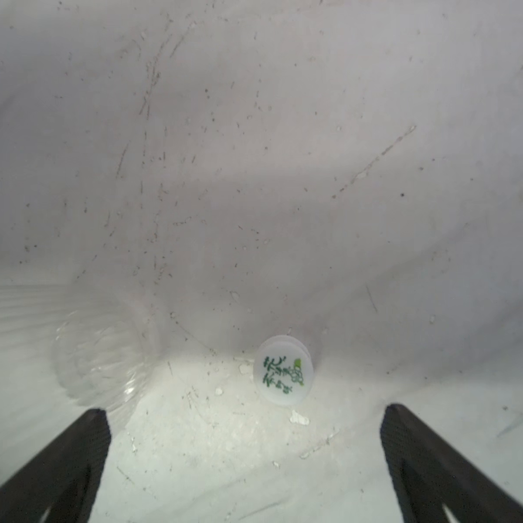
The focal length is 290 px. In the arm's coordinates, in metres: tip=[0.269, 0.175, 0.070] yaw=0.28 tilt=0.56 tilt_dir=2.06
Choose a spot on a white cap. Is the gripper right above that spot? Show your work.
White cap: at (283, 367)
Where the gripper would land: (257, 374)
Gap right in the image ≈ 0.013 m
Gap up in the image ≈ 0.004 m
Image right, in the arm's axes = (cos(yaw), sin(yaw)) = (cos(0.28), sin(0.28)) = (0.961, 0.276)
Image up, in the arm's axes = (-sin(yaw), cos(yaw)) = (-0.276, 0.961)
Move = gap right × image right + gap up × image up = 0.013 × (0.961, 0.276) + 0.004 × (-0.276, 0.961) = (0.011, 0.007) m
Goal = tip + move = (0.269, 0.175) + (0.011, 0.007) = (0.280, 0.182) m
Length of the move = √(0.011² + 0.007²) = 0.013 m
Lined up (within 0.02 m)? 0.013 < 0.02, so yes
